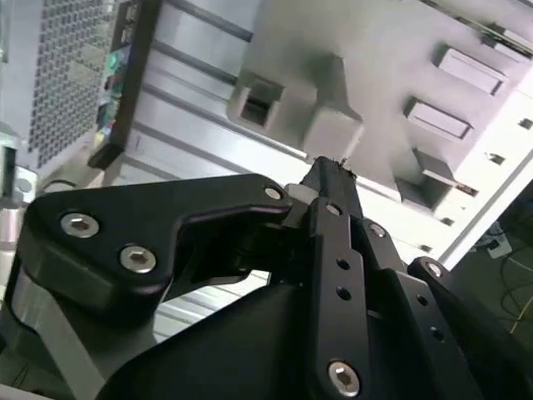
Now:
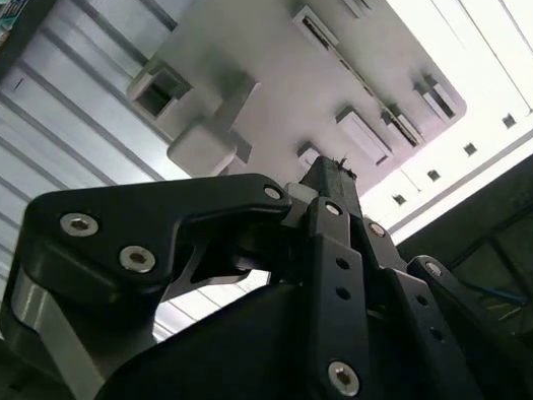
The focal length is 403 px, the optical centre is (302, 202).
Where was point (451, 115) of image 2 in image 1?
out of view
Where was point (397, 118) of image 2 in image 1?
[503, 35]
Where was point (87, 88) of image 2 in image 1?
[193, 125]
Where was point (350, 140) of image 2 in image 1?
[456, 79]
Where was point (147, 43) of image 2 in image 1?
[232, 62]
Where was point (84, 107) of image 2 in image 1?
[195, 142]
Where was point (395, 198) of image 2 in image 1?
[521, 124]
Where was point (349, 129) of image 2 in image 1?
[451, 68]
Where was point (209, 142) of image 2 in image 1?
[338, 120]
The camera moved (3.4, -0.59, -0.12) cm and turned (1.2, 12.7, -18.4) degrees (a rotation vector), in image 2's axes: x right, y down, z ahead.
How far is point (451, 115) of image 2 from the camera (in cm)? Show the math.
Match in image 1: out of view, so can't triangulate
Depth ~ 32.7 cm
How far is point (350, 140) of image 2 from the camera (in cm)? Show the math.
Match in image 1: (456, 79)
Lens distortion: small
Corrected for the turn = (456, 79) rotated by (-1.2, -12.7, 18.4) degrees = (388, 133)
Shift in x = 388 - 350 = 38 px
Pixels from centre = 388 - 302 = 86 px
Depth = (focal length * move right - pixels from centre * move ahead) / shift = (403 * 3.4 - 86 * (-0.12)) / 38 = (1370.2 - (-10.32)) / 38 = 1380.52 / 38 = 36.3 cm
